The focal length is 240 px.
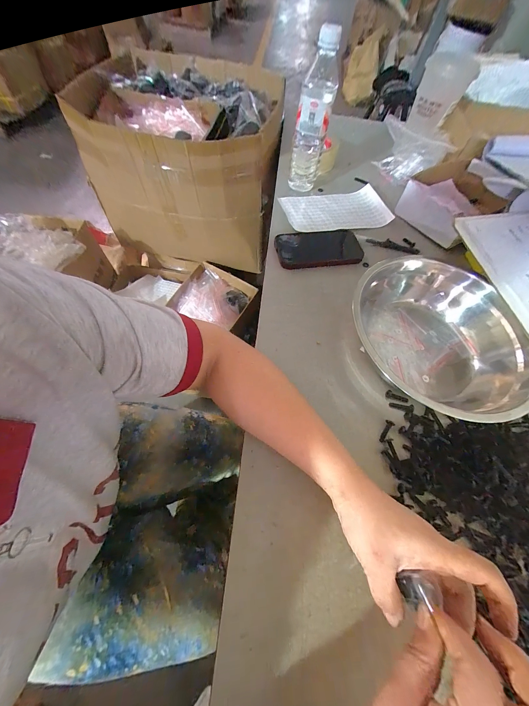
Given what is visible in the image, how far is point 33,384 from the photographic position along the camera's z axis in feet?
0.54

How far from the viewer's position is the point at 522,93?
0.82 meters

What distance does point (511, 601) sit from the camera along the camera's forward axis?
0.18m

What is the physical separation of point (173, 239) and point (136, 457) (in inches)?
27.25

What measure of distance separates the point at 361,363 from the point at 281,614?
30.5cm

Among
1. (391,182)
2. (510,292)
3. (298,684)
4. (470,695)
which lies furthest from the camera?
(391,182)

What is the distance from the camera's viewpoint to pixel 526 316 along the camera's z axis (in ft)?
1.00

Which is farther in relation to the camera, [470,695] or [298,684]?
[298,684]

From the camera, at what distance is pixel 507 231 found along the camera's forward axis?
1.209ft

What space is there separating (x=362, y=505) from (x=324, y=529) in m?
0.09

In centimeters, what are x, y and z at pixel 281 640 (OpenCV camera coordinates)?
(1.7, 27.4, 23.2)

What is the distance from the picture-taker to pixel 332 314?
40.5 centimetres

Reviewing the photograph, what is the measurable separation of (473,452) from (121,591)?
1.773 feet

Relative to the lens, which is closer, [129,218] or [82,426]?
[82,426]

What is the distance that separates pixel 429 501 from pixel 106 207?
1045 millimetres

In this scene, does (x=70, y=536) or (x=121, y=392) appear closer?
(x=121, y=392)

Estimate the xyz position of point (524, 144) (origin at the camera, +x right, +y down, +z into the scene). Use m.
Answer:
(0.471, -0.377, 0.441)

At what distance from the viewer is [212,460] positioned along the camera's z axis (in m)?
0.50

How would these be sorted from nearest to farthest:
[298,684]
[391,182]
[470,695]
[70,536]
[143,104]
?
[470,695], [298,684], [70,536], [391,182], [143,104]

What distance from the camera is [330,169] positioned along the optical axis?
0.63 m

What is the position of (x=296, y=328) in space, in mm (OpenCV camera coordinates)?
(52, -39, 390)

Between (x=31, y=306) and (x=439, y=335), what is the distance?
50.2 cm

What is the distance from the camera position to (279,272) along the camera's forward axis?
0.44m
